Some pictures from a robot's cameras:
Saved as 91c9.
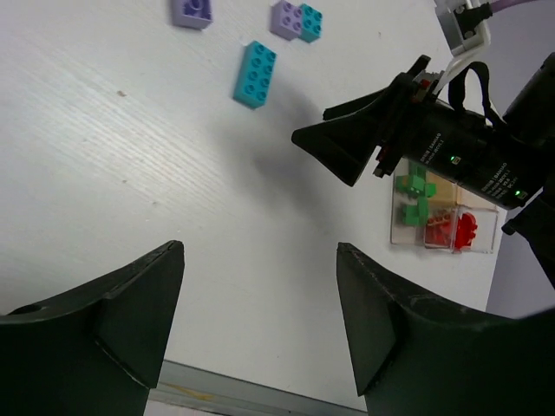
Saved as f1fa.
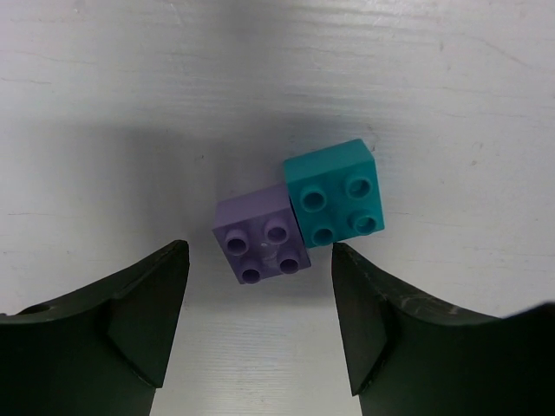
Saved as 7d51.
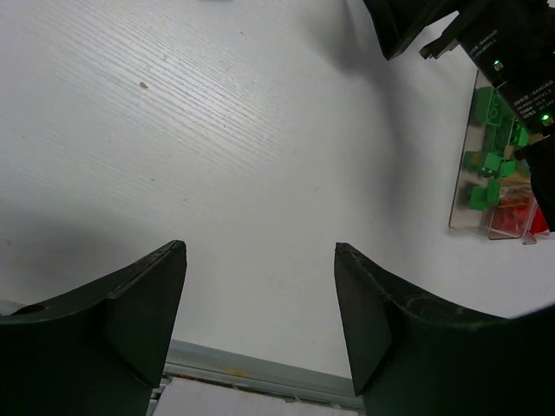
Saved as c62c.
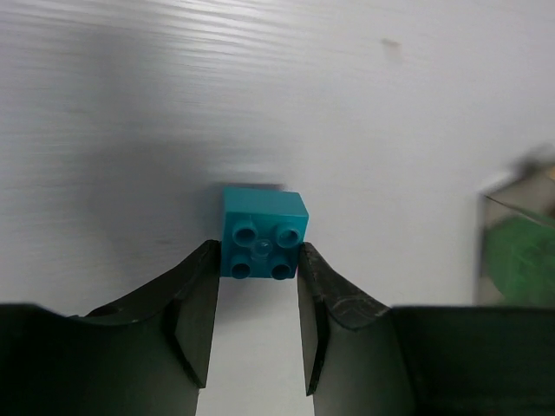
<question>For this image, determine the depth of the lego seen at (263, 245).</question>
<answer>5.1 inches</answer>
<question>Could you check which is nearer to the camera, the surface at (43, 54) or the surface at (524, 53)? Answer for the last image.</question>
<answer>the surface at (43, 54)</answer>
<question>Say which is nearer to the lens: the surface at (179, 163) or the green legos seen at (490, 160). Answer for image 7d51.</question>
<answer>the surface at (179, 163)</answer>
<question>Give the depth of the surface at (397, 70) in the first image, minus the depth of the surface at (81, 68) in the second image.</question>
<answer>17.2 inches</answer>
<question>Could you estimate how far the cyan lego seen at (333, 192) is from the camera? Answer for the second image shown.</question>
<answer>4.8 inches</answer>
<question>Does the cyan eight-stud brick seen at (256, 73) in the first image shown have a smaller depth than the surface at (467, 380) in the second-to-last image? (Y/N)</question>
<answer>N</answer>
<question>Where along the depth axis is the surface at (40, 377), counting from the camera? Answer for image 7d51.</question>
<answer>2.4 inches</answer>
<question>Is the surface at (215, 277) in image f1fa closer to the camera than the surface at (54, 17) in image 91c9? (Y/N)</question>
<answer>Y</answer>
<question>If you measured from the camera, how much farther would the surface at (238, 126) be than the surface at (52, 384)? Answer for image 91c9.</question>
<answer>12.5 inches</answer>
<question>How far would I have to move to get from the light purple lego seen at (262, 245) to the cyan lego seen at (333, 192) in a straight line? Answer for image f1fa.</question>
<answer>1.4 inches</answer>
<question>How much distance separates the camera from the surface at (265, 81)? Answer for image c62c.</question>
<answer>5.1 inches</answer>
